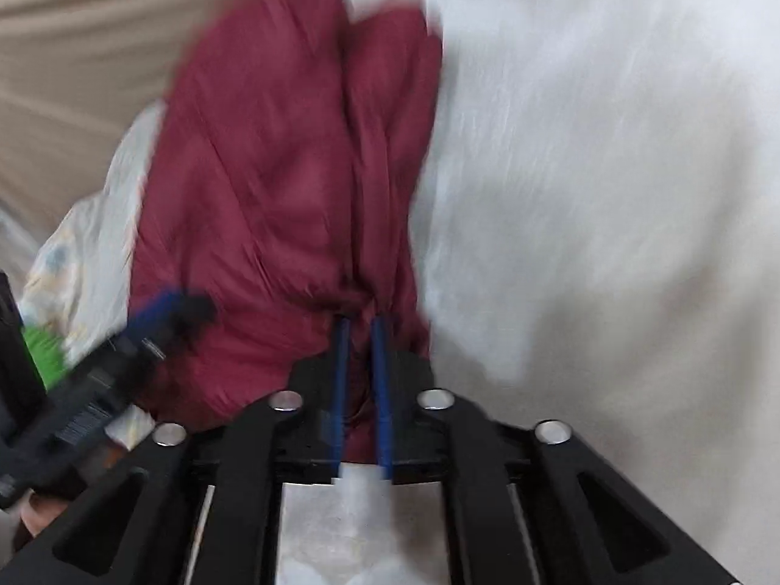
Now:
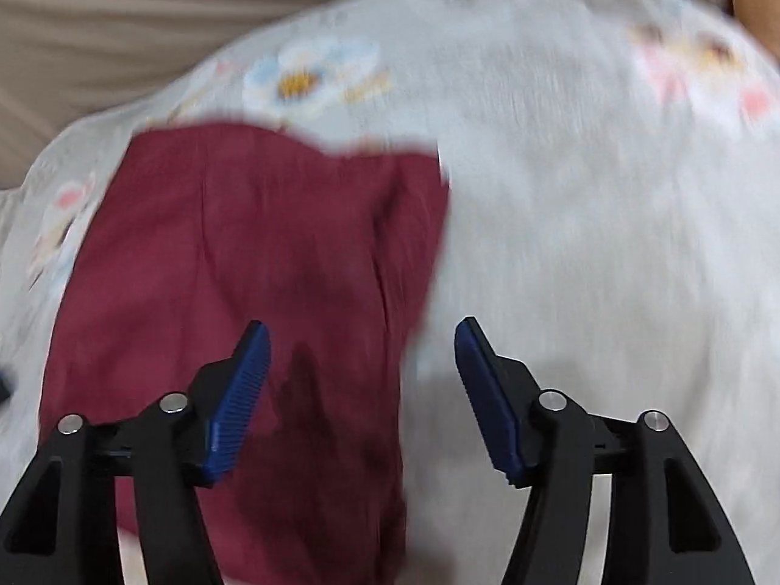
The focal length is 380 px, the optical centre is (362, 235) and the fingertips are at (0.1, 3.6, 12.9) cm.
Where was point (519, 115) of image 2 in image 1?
out of view
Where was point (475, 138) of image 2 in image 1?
[474, 1]
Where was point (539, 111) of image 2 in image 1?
out of view
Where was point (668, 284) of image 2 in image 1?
[674, 74]
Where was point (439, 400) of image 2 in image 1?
[458, 212]
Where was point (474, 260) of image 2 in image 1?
[478, 96]
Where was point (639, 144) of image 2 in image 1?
out of view
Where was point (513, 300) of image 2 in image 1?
[517, 118]
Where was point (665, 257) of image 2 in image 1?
[668, 50]
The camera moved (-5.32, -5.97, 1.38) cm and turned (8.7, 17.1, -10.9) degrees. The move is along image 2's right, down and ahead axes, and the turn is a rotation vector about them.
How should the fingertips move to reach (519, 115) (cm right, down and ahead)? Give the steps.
Same point in image 1: out of view, so can't triangulate
Estimated depth ≈ 29.4 cm
Right of the camera ≈ 13.4 cm
Down from the camera ≈ -10.3 cm
From the fingertips = (right, down, depth) - fingertips = (13.4, -10.3, 29.4) - (0.1, 3.6, 12.9) = (13.3, -13.9, 16.5) cm
Would closing now pinch that exact spot? no
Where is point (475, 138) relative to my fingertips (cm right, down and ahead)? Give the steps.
Same point in image 1: (474, 1)
Lens distortion: too large to triangulate
Estimated depth ≈ 29.4 cm
Right of the camera ≈ 9.2 cm
Down from the camera ≈ -7.9 cm
From the fingertips = (right, down, depth) - fingertips = (9.2, -7.9, 29.4) - (0.1, 3.6, 12.9) = (9.1, -11.5, 16.5) cm
Would closing now pinch that exact spot? no
